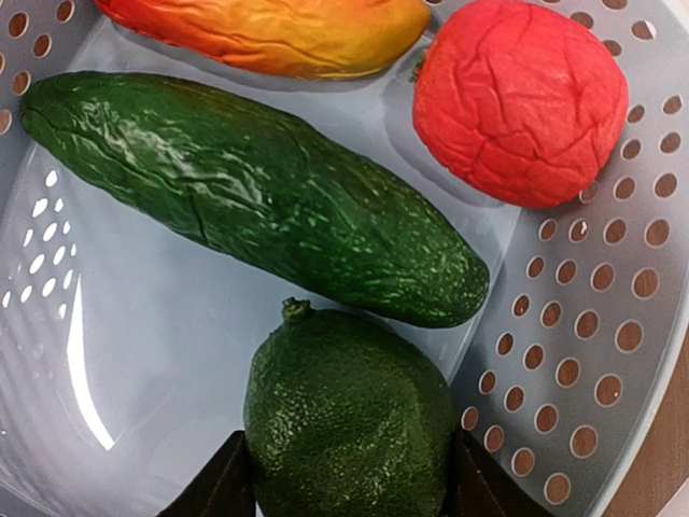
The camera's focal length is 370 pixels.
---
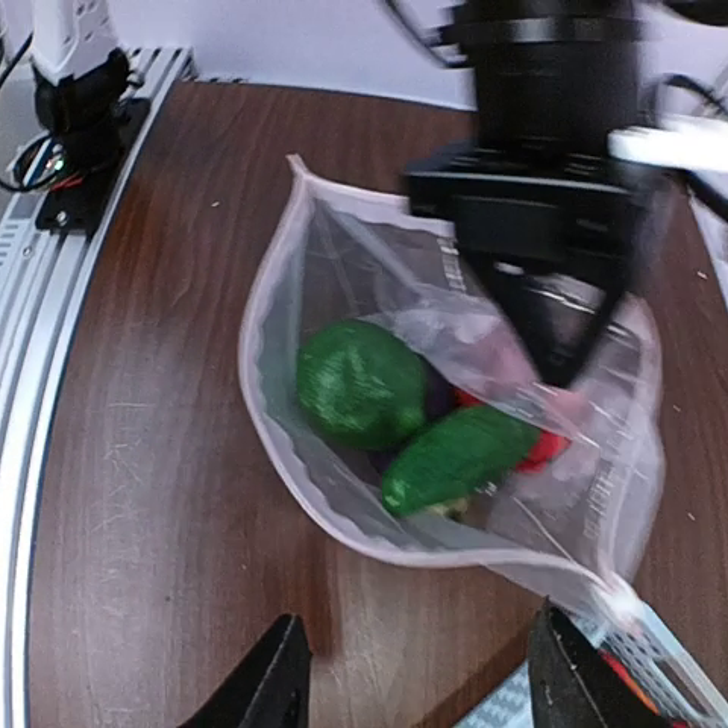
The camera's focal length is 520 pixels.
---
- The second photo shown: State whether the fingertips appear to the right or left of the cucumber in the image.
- left
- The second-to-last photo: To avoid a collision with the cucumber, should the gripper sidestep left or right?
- right
